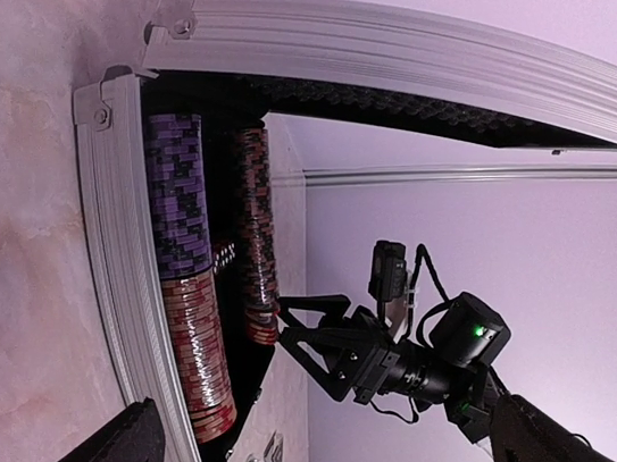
[request] How far back from the lens is the spot at [192, 249]? (Unit: centimetres) Answer in JSON.
[reply] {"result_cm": 17}
[request] Looking at this photo, what's the depth of the spot at [551, 392]? (Unit: centimetres) Answer in JSON.
[reply] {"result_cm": 76}
[request] I'd like the distance from the camera to the spot at [40, 3]. (Unit: centimetres) Answer in JSON.
[reply] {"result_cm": 11}
[request] I need to know: is the spot at [14, 131] nearer the camera than the spot at [488, 22] is? Answer in JSON.
[reply] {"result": true}
[request] How much is the distance from the spot at [14, 131] to the spot at [551, 392]? (Unit: centimetres) Answer in JSON.
[reply] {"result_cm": 101}
